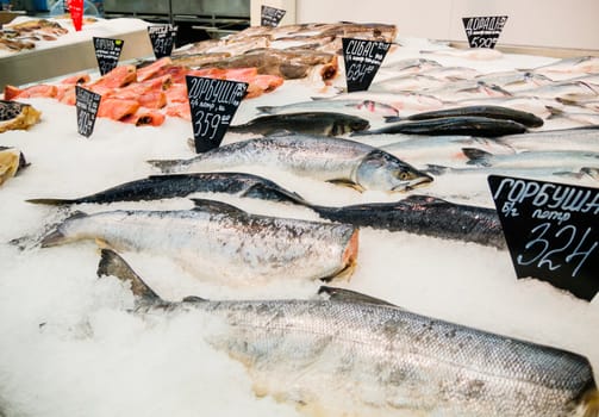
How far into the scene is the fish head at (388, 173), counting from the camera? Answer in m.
I'd say 0.981 m.
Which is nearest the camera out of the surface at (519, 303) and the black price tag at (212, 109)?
the surface at (519, 303)
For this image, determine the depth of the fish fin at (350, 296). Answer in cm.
It's 75.0 cm away.
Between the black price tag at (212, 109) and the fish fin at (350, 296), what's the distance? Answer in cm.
Somewhere around 53.4 cm.
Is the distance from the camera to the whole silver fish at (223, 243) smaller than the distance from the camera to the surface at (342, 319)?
nope
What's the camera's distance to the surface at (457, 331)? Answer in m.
Roughly 0.706 m.
